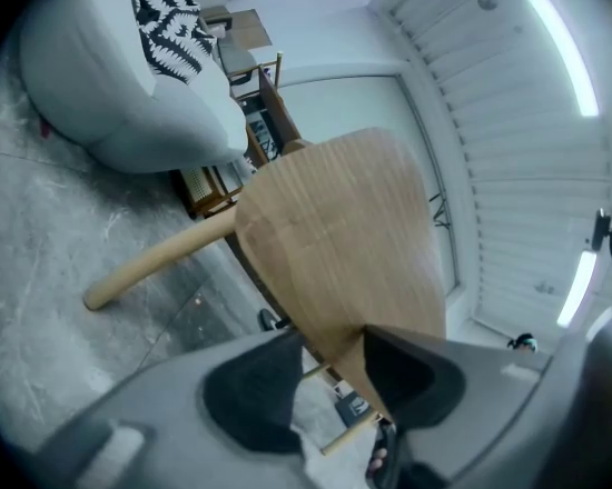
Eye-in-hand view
| the point at 430,170 depth estimate | 5.5 feet |
| the point at 448,206 z distance from camera | 6.1 feet |
| range to the point at 451,321 | 6.5 feet |
| the point at 464,327 z distance from camera | 7.1 feet |
| the point at 451,321 / the point at 327,95 distance | 11.7 feet |
| camera depth of the point at 327,95 | 4.3 feet |
| camera-to-point at 470,205 distance | 5.3 feet |
| the point at 459,107 z-depth | 4.0 feet |
